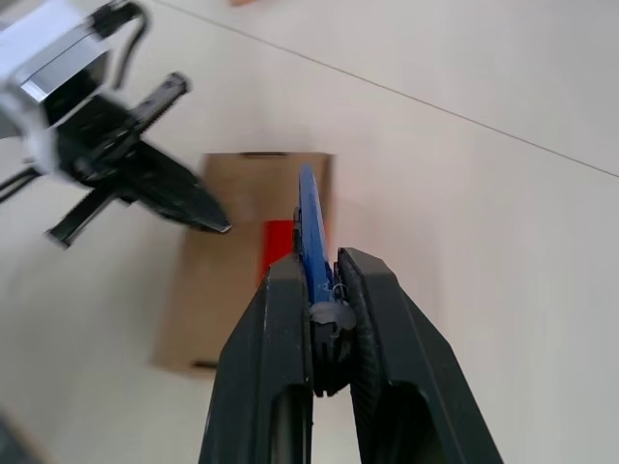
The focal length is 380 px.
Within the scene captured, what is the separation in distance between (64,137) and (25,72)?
1.60 inches

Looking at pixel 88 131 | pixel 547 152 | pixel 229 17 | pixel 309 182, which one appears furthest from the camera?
pixel 229 17

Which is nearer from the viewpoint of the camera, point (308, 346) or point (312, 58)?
point (308, 346)

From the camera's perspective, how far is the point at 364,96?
0.353 meters

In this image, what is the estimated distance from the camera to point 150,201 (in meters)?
0.214

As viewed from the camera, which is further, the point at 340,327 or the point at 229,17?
the point at 229,17

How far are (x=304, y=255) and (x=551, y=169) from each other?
270 millimetres

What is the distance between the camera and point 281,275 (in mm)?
78

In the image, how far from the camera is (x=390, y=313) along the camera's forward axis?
6.8 centimetres

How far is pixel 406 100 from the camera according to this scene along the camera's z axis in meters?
0.341

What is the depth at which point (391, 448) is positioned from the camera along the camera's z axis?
0.062 m

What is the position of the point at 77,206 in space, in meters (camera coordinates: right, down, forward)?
(-0.128, -0.013, 0.217)

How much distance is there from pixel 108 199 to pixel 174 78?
0.080 metres

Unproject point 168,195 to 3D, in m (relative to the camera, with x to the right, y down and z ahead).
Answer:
(-0.074, -0.019, 0.211)

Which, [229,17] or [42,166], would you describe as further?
[229,17]

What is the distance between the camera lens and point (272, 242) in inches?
8.35

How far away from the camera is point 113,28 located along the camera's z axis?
7.08 inches

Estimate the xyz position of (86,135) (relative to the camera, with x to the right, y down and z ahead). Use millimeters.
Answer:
(-111, -48, 194)

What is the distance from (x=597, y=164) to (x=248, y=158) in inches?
10.00

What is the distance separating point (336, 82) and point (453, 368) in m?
0.349

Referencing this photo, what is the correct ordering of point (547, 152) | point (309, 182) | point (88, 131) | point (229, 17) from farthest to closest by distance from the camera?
point (229, 17)
point (547, 152)
point (88, 131)
point (309, 182)

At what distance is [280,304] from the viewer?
0.226ft

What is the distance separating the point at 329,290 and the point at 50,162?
193 millimetres
